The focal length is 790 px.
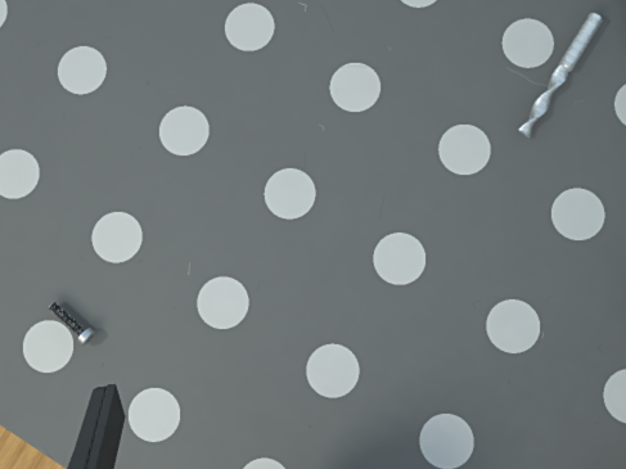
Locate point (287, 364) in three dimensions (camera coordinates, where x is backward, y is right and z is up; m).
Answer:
(-0.329, -0.011, -0.054)

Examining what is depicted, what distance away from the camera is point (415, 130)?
1.101 feet

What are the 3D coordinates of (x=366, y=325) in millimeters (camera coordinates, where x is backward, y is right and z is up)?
(-328, 22, -38)

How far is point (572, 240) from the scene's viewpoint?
326mm

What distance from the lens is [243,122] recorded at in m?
0.342

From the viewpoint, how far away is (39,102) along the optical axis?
35.0 cm

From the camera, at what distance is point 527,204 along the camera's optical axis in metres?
0.329

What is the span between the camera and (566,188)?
1.076 ft

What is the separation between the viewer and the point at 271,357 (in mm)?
330

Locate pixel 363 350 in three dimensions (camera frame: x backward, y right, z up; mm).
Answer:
(-327, 21, -48)

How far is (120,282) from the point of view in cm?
33.8

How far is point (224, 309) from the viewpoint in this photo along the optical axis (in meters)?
0.334

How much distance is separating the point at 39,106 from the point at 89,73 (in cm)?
2.6
